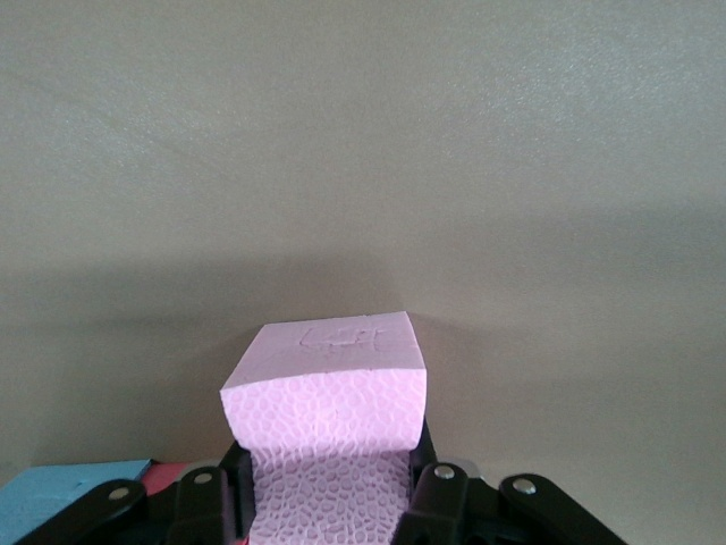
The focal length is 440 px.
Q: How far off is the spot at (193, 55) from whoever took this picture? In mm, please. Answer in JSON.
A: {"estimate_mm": 168}
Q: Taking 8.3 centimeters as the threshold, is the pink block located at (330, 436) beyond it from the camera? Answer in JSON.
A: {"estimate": true}
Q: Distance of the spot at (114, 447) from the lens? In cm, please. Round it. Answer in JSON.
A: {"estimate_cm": 21}
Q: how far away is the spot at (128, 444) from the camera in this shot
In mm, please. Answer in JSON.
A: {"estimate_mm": 204}
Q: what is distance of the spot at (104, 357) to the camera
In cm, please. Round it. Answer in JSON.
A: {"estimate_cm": 20}
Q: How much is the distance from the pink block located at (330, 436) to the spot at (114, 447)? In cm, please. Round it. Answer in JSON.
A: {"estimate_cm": 14}
